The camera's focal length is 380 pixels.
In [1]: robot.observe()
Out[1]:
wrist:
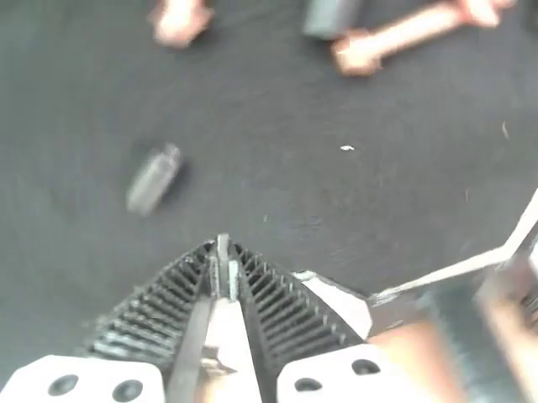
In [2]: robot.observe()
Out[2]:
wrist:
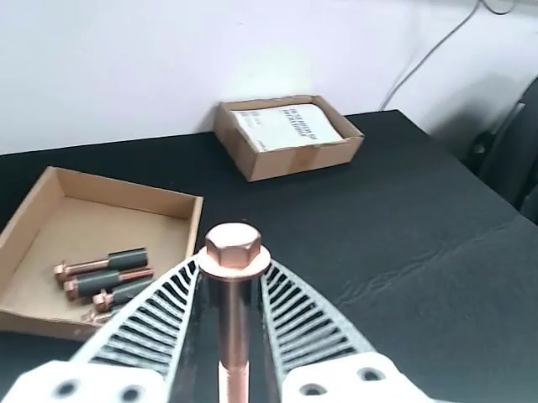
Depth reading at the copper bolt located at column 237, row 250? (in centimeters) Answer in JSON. {"value_cm": 11.4}
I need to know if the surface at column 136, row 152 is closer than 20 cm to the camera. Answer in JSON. {"value": false}
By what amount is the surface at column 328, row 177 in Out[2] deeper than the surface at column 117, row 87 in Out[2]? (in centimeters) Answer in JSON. {"value_cm": 10.2}
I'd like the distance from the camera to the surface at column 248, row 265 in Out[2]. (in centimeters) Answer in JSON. {"value_cm": 11.6}
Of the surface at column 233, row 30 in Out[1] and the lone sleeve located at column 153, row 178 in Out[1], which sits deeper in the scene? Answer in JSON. {"value": "lone sleeve located at column 153, row 178 in Out[1]"}
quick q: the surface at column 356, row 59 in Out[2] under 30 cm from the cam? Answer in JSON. {"value": false}
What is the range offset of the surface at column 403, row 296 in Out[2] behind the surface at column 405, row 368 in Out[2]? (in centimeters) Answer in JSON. {"value_cm": 6.7}
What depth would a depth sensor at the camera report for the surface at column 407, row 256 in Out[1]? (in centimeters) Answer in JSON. {"value_cm": 24.2}
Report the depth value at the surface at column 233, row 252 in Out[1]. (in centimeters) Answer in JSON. {"value_cm": 12.8}
